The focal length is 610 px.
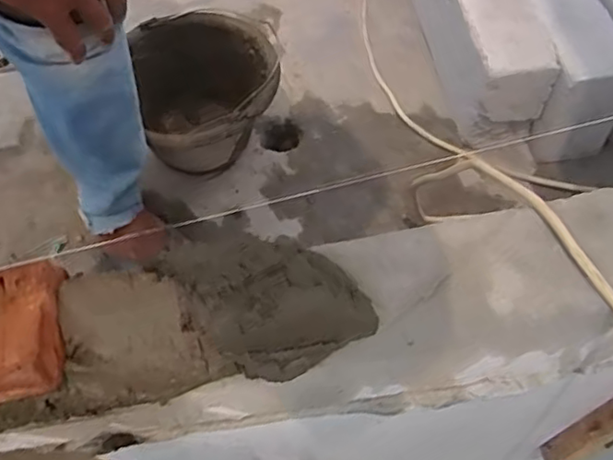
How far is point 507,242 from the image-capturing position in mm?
500

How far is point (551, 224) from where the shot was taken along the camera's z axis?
0.49 meters

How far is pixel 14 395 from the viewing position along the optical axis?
0.46 metres

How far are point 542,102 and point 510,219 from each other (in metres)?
0.44

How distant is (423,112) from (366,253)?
56.2cm

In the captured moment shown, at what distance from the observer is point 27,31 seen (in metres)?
0.58

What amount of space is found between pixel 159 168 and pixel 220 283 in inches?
19.26

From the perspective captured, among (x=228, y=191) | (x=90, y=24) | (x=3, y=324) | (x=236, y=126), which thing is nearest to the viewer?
(x=3, y=324)

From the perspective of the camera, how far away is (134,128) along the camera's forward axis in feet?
2.40

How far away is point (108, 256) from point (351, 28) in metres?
0.60

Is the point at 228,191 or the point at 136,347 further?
the point at 228,191

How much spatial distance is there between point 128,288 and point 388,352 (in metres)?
0.20

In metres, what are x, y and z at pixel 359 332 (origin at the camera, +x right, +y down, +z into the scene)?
(0.040, 0.074, 0.479)

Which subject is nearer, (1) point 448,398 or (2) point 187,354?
(2) point 187,354

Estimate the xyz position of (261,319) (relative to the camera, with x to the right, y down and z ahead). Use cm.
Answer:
(-3.3, 6.3, 46.3)

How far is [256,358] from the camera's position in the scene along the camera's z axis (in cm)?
47.4

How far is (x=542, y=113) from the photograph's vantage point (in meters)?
0.88

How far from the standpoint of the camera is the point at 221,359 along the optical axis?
0.48 meters

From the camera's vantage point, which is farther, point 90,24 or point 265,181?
point 265,181

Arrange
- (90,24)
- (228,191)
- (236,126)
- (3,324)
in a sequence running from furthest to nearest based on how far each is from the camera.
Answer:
(228,191)
(236,126)
(90,24)
(3,324)

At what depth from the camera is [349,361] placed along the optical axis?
1.621ft

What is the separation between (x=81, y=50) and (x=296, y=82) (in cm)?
55.2

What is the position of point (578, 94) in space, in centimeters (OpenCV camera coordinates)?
(37.6, -18.8, 82.2)
